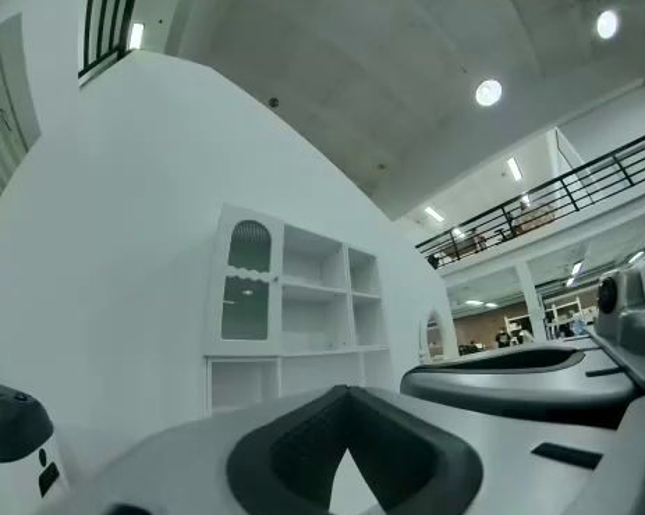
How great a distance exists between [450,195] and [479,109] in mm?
2360

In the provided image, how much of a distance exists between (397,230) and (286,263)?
152.9cm

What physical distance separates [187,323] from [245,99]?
1.976 m

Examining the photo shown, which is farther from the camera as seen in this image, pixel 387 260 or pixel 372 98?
pixel 372 98

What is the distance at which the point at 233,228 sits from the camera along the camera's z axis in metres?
0.899

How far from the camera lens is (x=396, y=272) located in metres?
1.957

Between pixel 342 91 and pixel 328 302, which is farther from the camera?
pixel 342 91

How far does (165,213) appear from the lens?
0.979 m

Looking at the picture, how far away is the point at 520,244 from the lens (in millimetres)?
3038

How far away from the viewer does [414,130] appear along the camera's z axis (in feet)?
14.091

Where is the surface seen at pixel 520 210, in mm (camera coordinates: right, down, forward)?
(4284, -1178, 3476)

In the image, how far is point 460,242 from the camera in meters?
4.319

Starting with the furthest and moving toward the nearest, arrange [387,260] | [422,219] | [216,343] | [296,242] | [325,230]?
[422,219]
[387,260]
[325,230]
[296,242]
[216,343]

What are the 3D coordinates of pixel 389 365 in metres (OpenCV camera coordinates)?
(0.399, 0.652, 1.122)

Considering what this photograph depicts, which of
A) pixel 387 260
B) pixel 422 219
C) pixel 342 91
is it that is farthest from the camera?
pixel 422 219

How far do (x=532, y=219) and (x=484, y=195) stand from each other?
211.2 cm

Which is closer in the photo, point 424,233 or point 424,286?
point 424,286

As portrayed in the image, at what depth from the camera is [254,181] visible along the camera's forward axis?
139.6 cm

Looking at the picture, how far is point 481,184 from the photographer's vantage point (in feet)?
15.490

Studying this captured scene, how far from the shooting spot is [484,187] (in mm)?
4753

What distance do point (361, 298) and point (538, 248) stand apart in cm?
406.1

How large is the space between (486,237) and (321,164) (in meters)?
4.367

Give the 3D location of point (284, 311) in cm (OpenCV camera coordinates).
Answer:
(-21.4, 29.7, 114.6)
